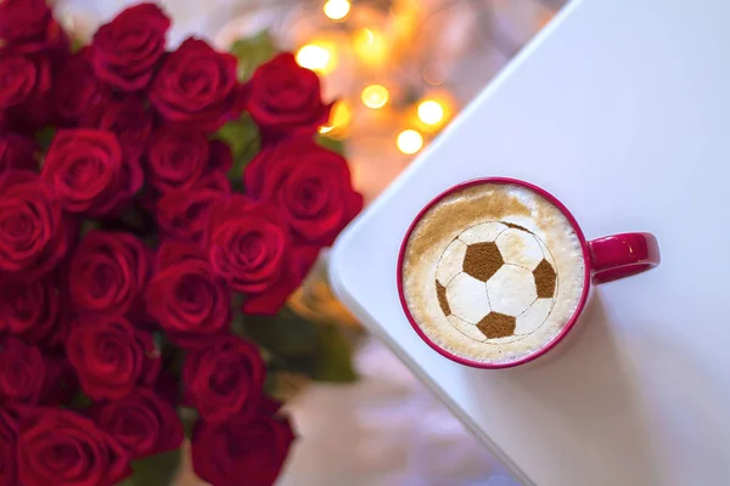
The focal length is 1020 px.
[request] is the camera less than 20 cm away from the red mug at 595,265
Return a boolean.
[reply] false
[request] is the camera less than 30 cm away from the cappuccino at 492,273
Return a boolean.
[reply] false
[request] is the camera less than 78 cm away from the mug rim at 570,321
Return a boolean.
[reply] true
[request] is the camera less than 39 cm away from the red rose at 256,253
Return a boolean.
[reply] false
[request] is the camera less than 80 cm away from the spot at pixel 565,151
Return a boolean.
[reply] true
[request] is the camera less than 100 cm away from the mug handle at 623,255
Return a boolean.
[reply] true
